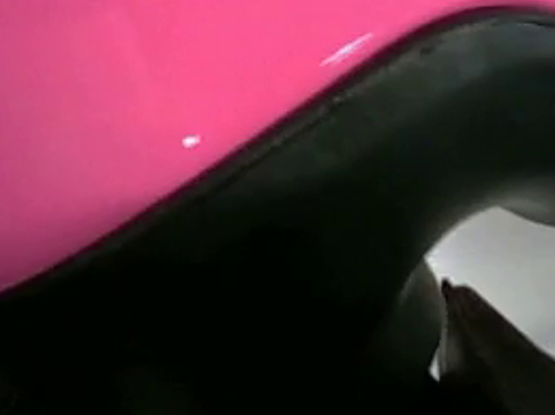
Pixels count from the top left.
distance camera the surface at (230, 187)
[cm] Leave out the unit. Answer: 8.6
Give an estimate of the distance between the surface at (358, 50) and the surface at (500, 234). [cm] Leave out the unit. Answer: 28.8
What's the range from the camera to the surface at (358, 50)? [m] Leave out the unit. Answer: 0.083
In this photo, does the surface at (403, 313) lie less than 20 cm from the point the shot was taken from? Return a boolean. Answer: true
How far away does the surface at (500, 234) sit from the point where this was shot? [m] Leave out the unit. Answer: 0.355
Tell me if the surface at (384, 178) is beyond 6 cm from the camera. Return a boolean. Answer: true
